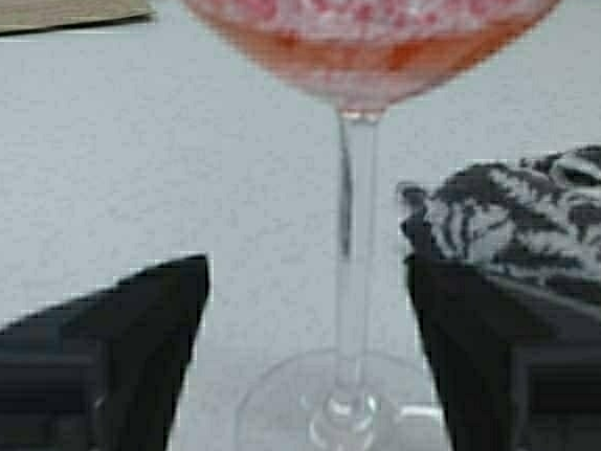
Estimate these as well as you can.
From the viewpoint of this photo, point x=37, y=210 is 32.3 cm away.
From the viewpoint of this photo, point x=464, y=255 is 27.6 cm away.
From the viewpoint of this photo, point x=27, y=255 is 28.8 cm away.
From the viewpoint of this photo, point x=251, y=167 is 35.4 cm away.
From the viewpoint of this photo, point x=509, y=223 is 29.4 cm away.
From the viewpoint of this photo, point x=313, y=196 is 32.5 cm away.
